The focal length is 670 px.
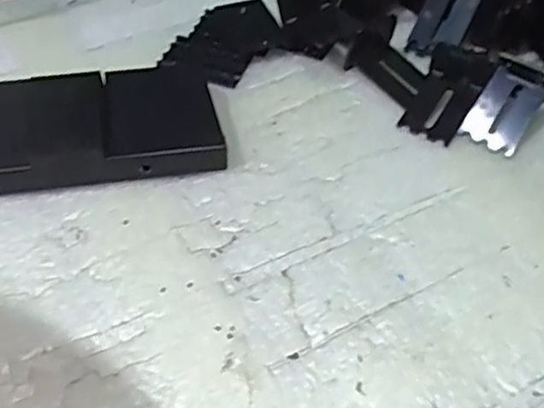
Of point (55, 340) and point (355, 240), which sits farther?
point (355, 240)

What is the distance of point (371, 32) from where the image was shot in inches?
16.84

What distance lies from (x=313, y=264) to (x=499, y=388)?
0.101m

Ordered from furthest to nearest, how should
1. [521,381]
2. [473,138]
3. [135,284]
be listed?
[473,138]
[135,284]
[521,381]

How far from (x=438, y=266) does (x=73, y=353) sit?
0.179 meters

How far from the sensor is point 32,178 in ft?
1.175

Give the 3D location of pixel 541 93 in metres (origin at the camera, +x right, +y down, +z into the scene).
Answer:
(0.160, -0.066, 0.400)

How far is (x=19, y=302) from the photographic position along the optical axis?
319 mm

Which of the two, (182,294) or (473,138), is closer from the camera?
(182,294)

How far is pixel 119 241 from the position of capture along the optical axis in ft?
1.126

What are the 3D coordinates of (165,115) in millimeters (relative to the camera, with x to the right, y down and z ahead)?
(-60, -50, 379)

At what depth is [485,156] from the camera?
0.389m

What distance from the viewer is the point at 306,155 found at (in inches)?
15.25

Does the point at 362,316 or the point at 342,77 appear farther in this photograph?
the point at 342,77

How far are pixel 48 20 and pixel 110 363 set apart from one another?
0.274m

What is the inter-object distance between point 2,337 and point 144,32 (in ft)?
0.793

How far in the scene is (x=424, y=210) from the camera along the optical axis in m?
0.363

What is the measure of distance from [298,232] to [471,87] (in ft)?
0.503

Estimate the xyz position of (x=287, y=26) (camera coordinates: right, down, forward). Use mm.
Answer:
(11, -120, 451)

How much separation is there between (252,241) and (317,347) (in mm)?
68

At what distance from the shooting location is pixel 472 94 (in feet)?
1.347

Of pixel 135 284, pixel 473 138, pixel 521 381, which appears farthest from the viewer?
pixel 473 138

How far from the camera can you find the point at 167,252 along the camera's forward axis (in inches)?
13.38
